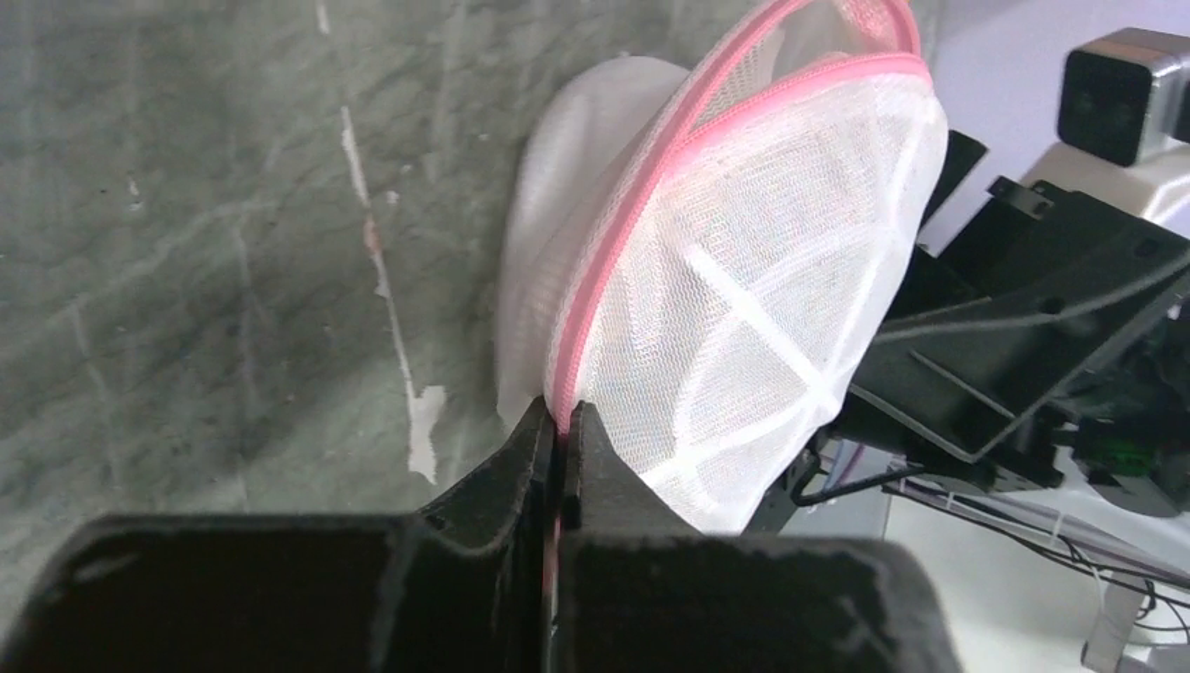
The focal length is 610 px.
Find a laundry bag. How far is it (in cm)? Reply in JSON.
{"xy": [724, 182], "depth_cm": 12.5}
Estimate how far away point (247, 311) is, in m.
0.142
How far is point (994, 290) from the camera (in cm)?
24.3
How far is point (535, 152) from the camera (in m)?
0.188
